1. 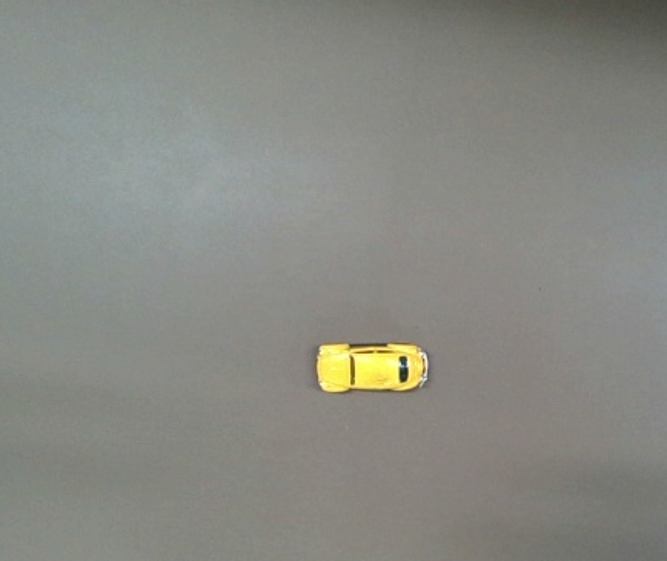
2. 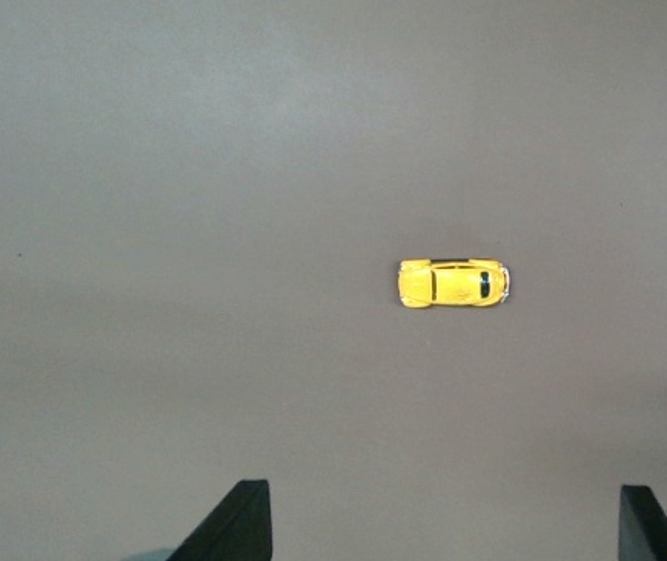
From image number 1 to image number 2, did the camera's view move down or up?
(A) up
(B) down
B
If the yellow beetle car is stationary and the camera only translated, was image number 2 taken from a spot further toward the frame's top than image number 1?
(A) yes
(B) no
B
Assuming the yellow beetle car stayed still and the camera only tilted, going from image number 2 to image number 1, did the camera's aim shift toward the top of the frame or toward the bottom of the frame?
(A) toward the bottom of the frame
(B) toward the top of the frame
B
